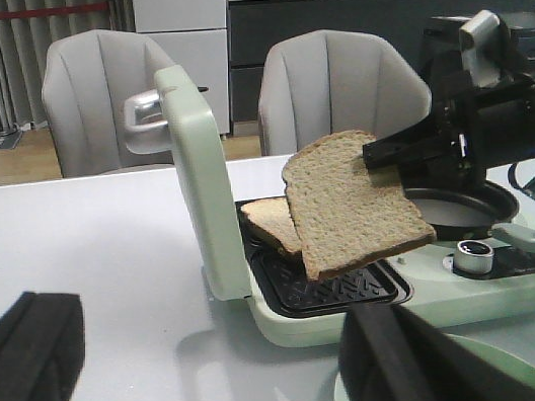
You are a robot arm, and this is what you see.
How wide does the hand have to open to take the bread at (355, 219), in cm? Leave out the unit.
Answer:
9.7
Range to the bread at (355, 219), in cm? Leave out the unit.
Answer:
43.2
